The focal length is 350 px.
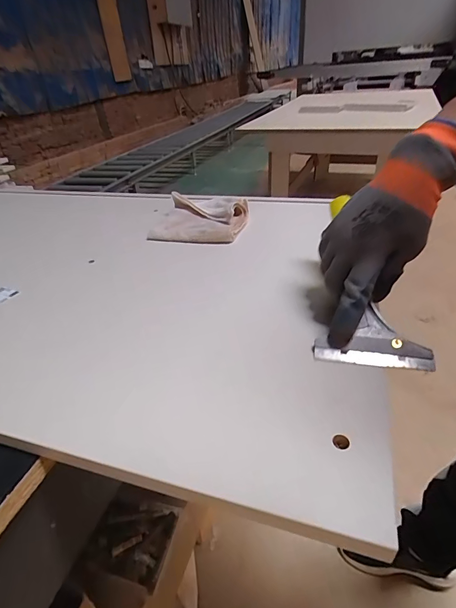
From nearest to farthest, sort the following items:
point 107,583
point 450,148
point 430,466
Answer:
1. point 450,148
2. point 107,583
3. point 430,466

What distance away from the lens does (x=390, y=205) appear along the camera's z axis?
0.301 m

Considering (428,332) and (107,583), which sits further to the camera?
(428,332)

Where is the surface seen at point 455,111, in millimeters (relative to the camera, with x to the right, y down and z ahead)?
(206, -174, 313)

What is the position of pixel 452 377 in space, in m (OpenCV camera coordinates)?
(0.913, 0.298, 1.424)

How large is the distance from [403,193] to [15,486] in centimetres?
38.8

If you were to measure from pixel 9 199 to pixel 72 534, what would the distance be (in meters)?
0.855

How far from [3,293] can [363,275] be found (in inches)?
17.41

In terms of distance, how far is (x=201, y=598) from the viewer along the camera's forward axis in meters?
0.806

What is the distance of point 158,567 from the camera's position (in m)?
0.575

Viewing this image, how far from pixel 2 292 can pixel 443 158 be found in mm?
518

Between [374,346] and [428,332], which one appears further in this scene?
[428,332]

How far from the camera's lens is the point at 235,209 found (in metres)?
0.577

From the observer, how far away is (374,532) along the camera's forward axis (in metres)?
0.202

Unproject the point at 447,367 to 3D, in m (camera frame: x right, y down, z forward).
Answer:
(0.914, 0.262, 1.460)

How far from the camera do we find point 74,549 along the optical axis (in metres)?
0.346

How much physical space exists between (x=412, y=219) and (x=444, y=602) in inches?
37.07

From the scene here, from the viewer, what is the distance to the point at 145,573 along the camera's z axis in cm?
56.5

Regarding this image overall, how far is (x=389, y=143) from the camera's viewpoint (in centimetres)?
180.6

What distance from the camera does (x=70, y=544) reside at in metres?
0.341

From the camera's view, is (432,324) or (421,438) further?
(432,324)

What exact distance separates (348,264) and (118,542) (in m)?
0.577

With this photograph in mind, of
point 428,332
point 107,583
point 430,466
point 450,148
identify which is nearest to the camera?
point 450,148
